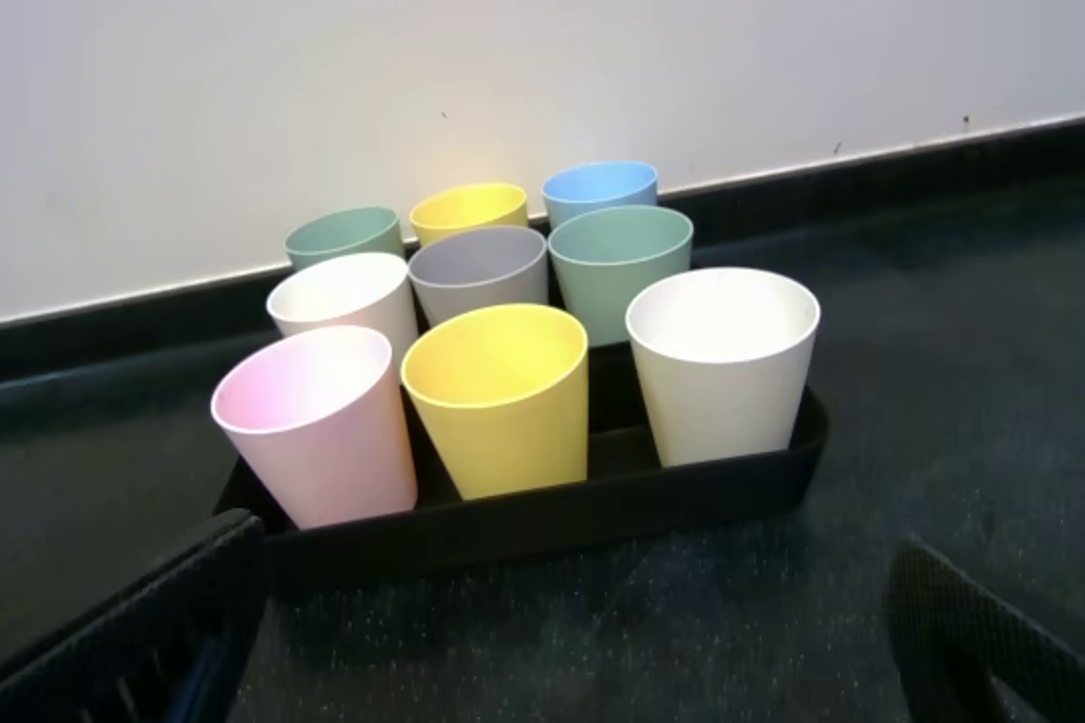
Range to the pink cup at pixel (320, 426)?
=> 24.5 centimeters
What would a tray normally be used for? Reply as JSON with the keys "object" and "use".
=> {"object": "tray", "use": "holding and carrying several items together"}
How much is the width of the pink cup at pixel (320, 426)?
=> 6.5 centimeters
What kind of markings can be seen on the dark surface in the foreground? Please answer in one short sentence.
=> It is scattered with tiny pale specks.
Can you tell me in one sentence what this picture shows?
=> Nine plain cups in various colours stand in a black tray on a dark surface beside a pale wall, with dark gripper fingers visible at the lower edges.
